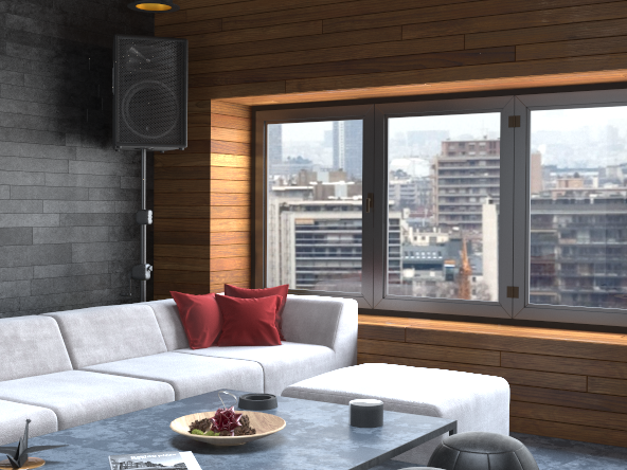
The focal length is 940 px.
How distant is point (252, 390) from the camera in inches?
187

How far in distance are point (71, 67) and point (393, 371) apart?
294 cm

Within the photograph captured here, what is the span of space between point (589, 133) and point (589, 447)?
1.77 metres

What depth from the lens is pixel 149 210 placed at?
6.01 metres

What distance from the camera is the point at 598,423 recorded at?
194 inches

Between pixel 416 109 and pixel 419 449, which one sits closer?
pixel 419 449

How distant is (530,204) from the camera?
18.4 ft

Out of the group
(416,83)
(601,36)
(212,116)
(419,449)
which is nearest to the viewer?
(419,449)

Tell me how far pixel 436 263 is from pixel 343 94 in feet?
4.01

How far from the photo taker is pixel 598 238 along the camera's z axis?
5.38m

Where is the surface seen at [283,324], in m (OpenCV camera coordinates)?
(-0.18, 0.54, 5.66)

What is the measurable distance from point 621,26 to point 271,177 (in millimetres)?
2678

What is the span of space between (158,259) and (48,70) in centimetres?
153

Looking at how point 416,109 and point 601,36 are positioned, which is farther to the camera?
point 416,109

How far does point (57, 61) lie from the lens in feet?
19.1

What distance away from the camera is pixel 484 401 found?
4149 millimetres

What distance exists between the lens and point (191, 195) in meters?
6.39

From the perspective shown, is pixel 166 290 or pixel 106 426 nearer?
pixel 106 426

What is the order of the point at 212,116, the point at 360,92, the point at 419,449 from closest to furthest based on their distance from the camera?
the point at 419,449, the point at 360,92, the point at 212,116

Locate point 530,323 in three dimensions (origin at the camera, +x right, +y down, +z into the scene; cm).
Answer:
(129, 53, 560)

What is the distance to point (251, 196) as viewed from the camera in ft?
21.9

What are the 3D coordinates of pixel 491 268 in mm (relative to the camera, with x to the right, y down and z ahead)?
(1091, 204, 5733)

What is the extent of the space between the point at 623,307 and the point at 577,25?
1.60 metres
